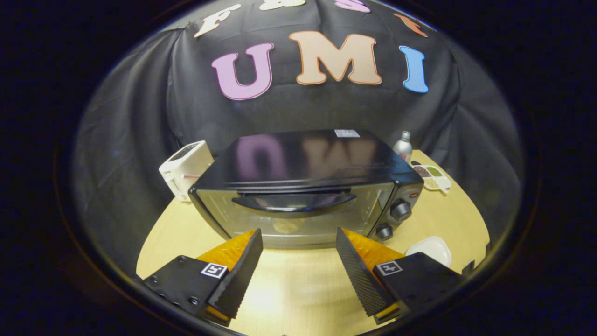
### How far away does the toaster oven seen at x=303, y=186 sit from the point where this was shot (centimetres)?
17.3 centimetres

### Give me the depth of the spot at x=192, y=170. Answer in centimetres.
40.1 centimetres

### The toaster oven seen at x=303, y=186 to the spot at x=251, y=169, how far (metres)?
0.086 metres

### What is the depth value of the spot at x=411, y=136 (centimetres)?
62.3 centimetres

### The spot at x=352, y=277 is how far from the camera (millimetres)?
81 millimetres

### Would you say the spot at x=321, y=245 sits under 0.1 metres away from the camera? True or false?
false

